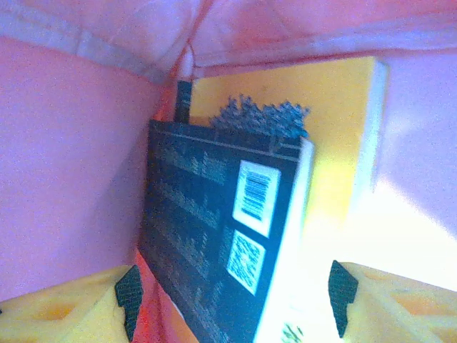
> A time-of-flight sensor at the camera times light round trips. Which gives the shorter round trip: the yellow book seen at column 335, row 121 or the dark barcoded book seen at column 207, row 214?
The yellow book
> If you read the image row by row starting at the top edge, which of the dark barcoded book seen at column 207, row 214 or the yellow book seen at column 335, row 121 comes up first?
The yellow book
> To have a horizontal scan of the image reach the dark barcoded book seen at column 207, row 214 only after the yellow book seen at column 335, row 121, should it begin at the right or left edge?
Right
> Is `depth(the yellow book seen at column 335, row 121) - depth(the dark barcoded book seen at column 207, row 214)` positive or negative?
Negative
> If the yellow book seen at column 335, row 121 tows the dark barcoded book seen at column 207, row 214 behind it, which way is the pair heading in the image, right or left?
Right
> A curtain is raised over the photo from its bottom edge. Which of the yellow book seen at column 335, row 121 or the dark barcoded book seen at column 207, row 214 gets covered first?
The dark barcoded book
